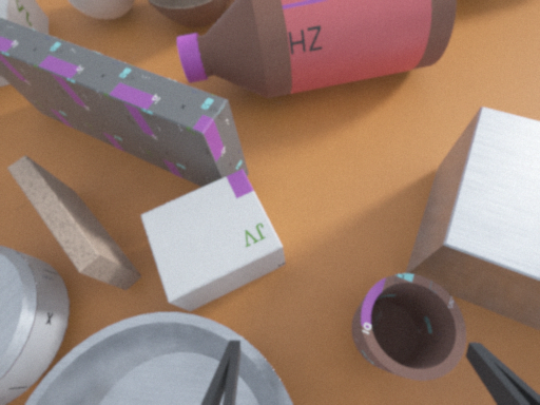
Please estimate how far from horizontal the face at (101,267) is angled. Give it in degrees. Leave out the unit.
90
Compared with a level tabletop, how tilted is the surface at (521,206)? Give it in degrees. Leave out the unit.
0
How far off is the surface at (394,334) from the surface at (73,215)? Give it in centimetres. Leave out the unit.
18
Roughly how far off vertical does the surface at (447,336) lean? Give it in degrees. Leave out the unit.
2
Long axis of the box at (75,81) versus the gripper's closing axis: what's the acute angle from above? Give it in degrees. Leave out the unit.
27
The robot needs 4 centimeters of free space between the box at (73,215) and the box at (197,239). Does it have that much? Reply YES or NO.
NO
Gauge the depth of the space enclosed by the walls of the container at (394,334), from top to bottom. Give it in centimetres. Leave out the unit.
4
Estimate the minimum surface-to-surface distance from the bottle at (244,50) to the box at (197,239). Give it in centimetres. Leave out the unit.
7
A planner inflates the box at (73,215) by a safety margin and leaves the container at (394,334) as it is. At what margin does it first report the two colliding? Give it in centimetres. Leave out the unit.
12
